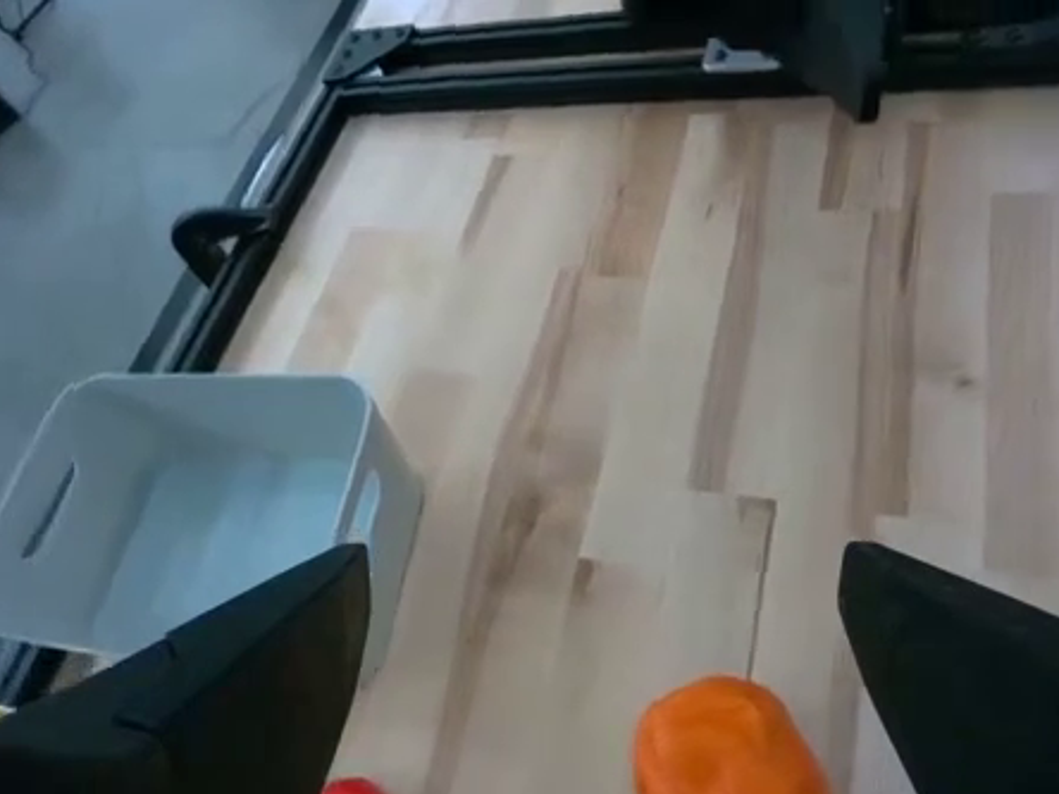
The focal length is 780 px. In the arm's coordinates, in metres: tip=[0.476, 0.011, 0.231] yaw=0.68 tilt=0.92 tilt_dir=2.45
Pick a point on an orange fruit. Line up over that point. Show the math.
Orange fruit: at (728, 764)
Spot straight below the gripper: (706, 763)
Error right in the picture: about 0.007 m
Error up in the picture: about -0.001 m
Picture right, in the arm's axes = (cos(yaw), sin(yaw)) = (cos(0.68), sin(0.68)) = (0.778, 0.629)
Picture up, in the arm's axes = (-sin(yaw), cos(yaw)) = (-0.629, 0.778)
Move = error right * picture right + error up * picture up = 0.007 * (0.778, 0.629) + (-0.001) * (-0.629, 0.778) = (0.006, 0.004) m
Goal = tip + move = (0.476, 0.011) + (0.006, 0.004) = (0.482, 0.015) m
Length of the move = sqrt(0.006^2 + 0.004^2) = 0.007 m
Already lined up (within 0.02 m)? 0.007 < 0.02, so yes
